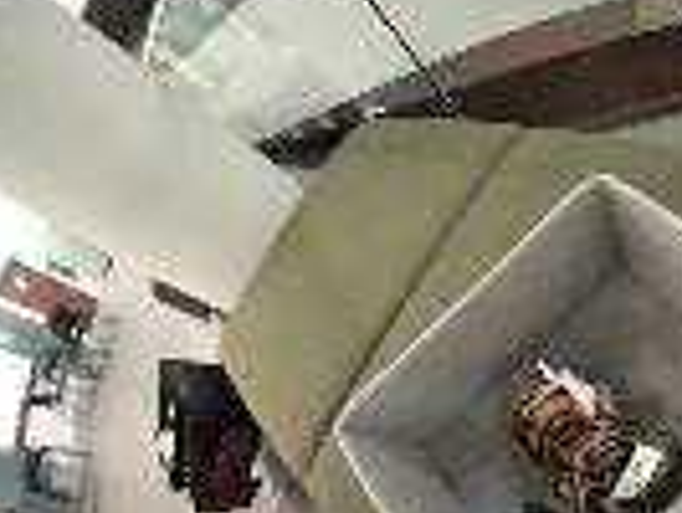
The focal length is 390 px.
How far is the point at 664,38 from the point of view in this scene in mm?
3275

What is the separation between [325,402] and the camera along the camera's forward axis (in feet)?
2.098

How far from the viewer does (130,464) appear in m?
2.701

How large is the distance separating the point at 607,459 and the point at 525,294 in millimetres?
168

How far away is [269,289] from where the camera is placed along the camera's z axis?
38.86 inches

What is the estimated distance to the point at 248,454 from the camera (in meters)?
1.109

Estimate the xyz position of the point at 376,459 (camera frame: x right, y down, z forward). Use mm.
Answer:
(27, 190, 337)

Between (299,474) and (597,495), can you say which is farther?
(299,474)

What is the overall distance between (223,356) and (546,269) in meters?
0.880

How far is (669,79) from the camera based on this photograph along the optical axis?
2924mm

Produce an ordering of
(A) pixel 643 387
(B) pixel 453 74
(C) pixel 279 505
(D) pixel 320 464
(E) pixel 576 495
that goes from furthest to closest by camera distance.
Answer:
1. (B) pixel 453 74
2. (C) pixel 279 505
3. (D) pixel 320 464
4. (A) pixel 643 387
5. (E) pixel 576 495

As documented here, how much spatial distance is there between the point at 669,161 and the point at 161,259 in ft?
4.076

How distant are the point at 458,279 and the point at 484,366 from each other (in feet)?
0.695

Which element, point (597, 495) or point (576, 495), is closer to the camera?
point (597, 495)

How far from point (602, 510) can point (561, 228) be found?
0.249m

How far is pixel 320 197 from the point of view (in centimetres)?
105.1

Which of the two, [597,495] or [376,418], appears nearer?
[597,495]

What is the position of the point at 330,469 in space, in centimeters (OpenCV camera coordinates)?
(-3.1, 32.6, 55.7)

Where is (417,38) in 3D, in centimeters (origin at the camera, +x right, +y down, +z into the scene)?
(59.5, -209.8, 355.2)

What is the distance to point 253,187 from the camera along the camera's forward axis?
4.169 feet

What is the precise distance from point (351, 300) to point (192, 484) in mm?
866

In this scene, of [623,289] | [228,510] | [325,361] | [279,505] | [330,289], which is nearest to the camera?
[623,289]

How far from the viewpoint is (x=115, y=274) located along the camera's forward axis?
24.211 ft
